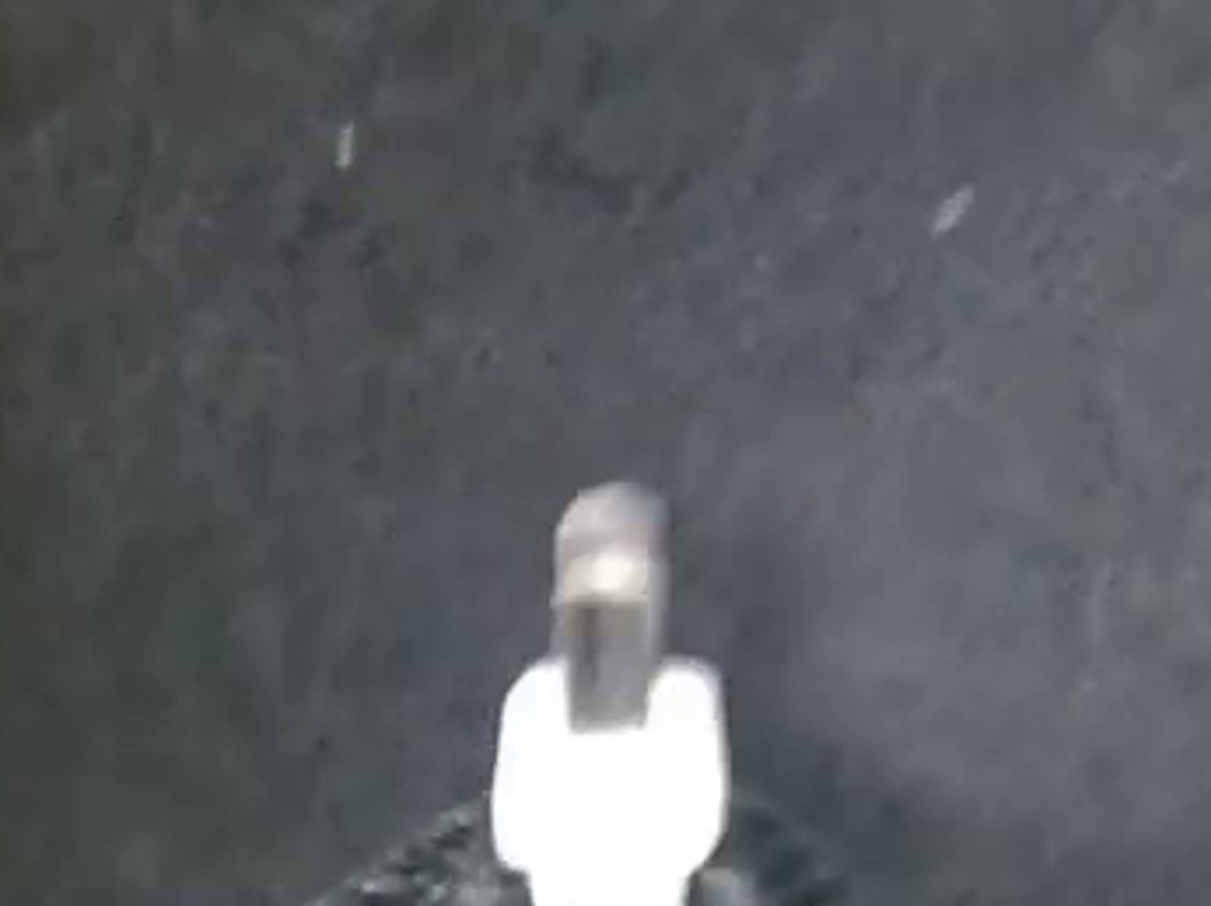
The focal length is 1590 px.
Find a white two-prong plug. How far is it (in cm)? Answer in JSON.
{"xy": [600, 774], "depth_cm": 11.5}
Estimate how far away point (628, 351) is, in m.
0.114
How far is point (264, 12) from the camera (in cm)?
10.7
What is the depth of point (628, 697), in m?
0.113
